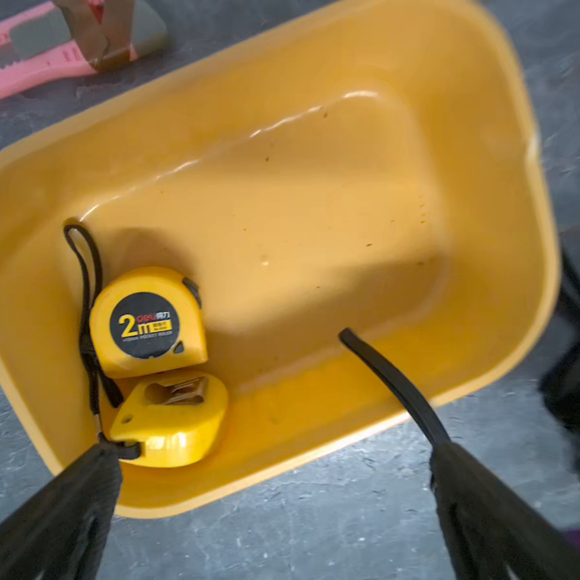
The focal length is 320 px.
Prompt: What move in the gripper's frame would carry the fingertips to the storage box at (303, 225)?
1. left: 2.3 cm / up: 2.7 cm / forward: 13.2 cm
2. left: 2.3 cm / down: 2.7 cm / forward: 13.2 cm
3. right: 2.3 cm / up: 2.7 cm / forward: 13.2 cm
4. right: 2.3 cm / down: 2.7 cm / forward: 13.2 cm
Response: 3

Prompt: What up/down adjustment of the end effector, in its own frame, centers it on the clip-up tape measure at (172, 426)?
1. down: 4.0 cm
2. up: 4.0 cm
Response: 1

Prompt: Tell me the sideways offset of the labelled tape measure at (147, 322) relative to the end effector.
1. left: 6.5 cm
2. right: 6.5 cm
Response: 1

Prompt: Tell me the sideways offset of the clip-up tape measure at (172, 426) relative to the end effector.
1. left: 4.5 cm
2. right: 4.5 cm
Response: 1

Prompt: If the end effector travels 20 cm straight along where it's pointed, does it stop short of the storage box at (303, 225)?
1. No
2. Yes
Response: 1

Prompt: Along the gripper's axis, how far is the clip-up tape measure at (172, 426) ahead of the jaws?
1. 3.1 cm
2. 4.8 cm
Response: 2

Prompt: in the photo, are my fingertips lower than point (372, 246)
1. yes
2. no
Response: 1

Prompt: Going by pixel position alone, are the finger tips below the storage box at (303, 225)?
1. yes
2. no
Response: 1

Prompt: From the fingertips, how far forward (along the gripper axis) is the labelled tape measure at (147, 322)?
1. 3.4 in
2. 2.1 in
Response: 1

